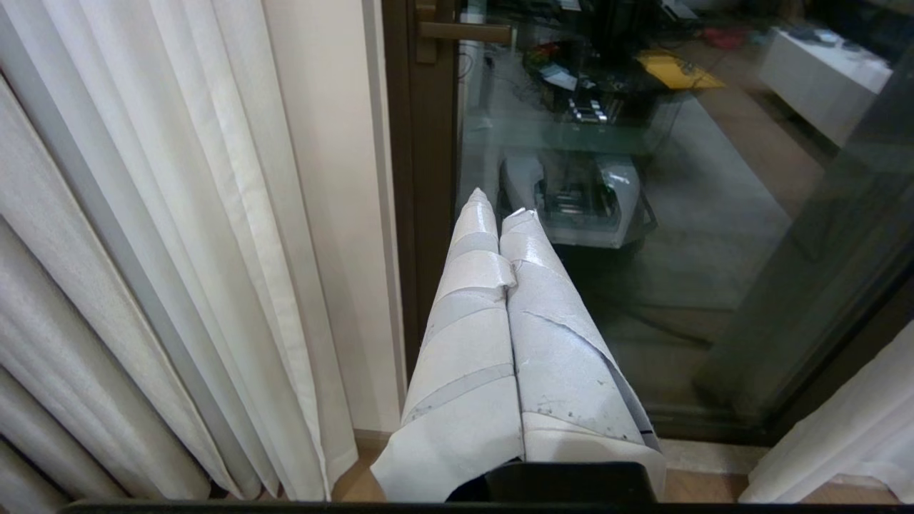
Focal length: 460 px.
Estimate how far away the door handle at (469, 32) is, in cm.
57.6
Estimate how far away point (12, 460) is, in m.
0.809
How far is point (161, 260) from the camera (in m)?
0.593
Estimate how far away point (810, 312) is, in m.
0.958
